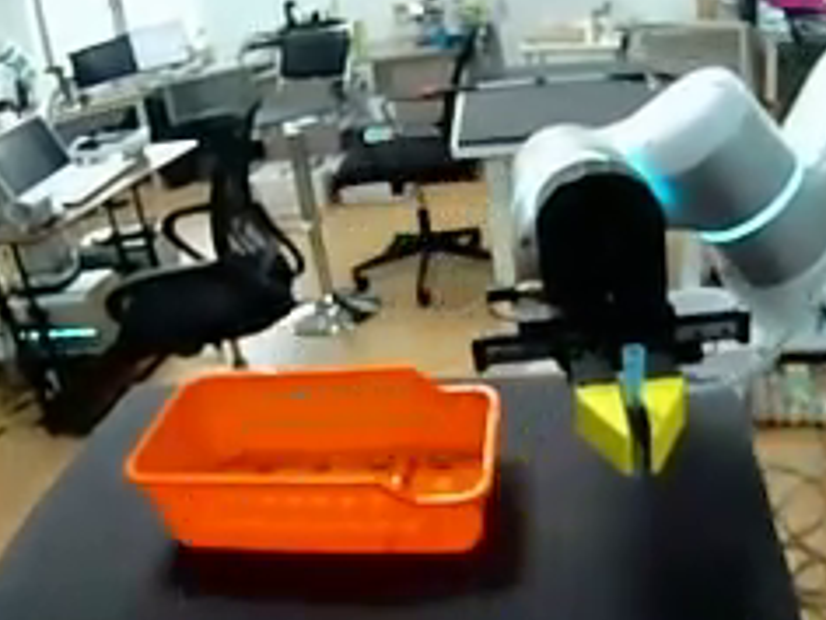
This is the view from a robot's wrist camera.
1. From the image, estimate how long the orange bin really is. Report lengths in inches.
roughly 12.4 in
